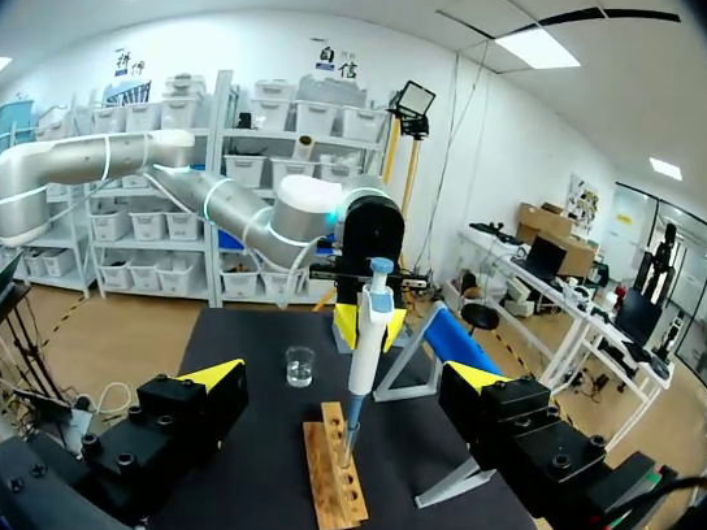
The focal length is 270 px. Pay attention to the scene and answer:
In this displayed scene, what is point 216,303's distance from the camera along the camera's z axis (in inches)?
79.28

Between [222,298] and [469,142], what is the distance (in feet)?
9.242

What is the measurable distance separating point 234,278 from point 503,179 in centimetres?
302.2

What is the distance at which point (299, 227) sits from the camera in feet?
1.438

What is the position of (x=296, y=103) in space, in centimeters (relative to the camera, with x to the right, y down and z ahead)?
(-39.5, -115.6, 168.5)

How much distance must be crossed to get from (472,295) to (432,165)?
131.4cm

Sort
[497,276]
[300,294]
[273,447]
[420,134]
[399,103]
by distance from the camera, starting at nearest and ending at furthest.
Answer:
[273,447] < [399,103] < [420,134] < [300,294] < [497,276]

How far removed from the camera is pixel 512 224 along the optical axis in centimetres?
306.0

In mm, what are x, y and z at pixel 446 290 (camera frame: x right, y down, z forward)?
(969, 261, 2740)

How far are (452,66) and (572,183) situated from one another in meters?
2.631

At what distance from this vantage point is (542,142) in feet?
8.875

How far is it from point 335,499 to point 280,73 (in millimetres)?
2603

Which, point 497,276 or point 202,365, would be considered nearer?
point 202,365

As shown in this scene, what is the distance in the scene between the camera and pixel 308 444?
0.440m

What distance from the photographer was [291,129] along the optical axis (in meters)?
1.843

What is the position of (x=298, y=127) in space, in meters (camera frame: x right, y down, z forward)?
(-0.374, -0.946, 1.697)

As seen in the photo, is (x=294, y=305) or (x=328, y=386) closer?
(x=328, y=386)

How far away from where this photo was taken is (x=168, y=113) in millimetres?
1393

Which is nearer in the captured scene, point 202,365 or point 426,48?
point 202,365

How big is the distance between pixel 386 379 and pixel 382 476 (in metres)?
0.223

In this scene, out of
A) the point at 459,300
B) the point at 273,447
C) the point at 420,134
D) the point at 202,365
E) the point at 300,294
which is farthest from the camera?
the point at 459,300

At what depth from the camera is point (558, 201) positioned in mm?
3150

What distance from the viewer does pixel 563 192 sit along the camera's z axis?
10.212 feet
